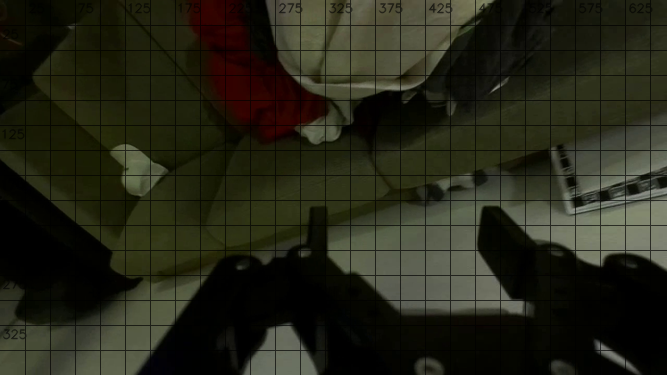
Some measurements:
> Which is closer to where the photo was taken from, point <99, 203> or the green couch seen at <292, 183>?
The green couch seen at <292, 183>.
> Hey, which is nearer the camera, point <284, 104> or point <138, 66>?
Point <284, 104>.
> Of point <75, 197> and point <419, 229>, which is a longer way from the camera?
Point <75, 197>.
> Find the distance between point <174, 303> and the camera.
Around 1309 mm.
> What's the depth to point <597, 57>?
Around 578 mm.
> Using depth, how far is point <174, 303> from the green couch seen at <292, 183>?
Around 713 mm.
